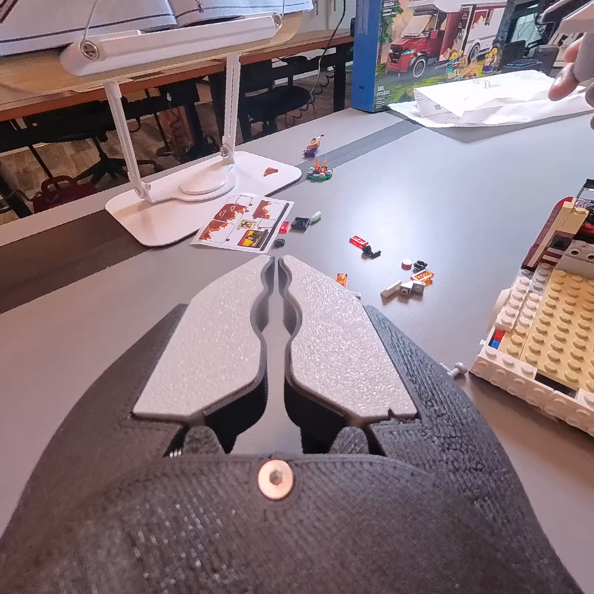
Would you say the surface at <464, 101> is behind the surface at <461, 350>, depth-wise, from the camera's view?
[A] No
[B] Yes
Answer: [B]
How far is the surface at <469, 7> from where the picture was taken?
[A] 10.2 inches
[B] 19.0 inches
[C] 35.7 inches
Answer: [B]
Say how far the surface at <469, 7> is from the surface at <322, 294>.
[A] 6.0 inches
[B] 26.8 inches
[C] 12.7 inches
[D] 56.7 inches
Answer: [B]
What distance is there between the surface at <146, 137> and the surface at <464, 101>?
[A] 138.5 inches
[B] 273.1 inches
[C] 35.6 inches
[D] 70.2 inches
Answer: [A]
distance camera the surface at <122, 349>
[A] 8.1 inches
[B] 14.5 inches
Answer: [A]
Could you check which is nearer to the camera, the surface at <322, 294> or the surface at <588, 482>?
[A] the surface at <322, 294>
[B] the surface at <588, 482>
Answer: [A]
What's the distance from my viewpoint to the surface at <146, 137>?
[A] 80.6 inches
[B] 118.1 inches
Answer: [B]
